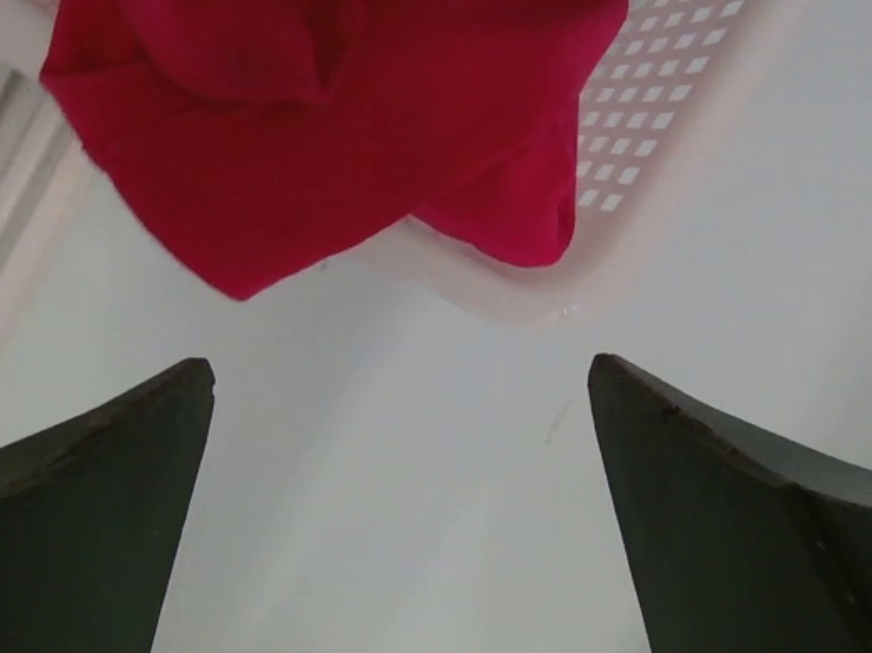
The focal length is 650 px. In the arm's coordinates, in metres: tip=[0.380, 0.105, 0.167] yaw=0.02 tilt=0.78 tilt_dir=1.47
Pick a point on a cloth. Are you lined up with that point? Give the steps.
Cloth: pixel (294, 70)
Going straight down, the gripper lands at: (363, 297)
Offset right in the image ≈ -0.023 m
Offset up in the image ≈ 0.069 m
Image right, in the arm's axes = (cos(yaw), sin(yaw)) = (cos(0.02), sin(0.02)) = (1.000, 0.020)
Image up, in the arm's axes = (-sin(yaw), cos(yaw)) = (-0.020, 1.000)
Move = offset right × image right + offset up × image up = -0.023 × (1.000, 0.020) + 0.069 × (-0.020, 1.000) = (-0.024, 0.069) m
New position = tip + move = (0.380, 0.105) + (-0.024, 0.069) = (0.356, 0.174) m
Distance to move = √((-0.024)² + 0.069²) = 0.073 m
Lined up (within 0.02 m)? 0.073 ≥ 0.02, so no
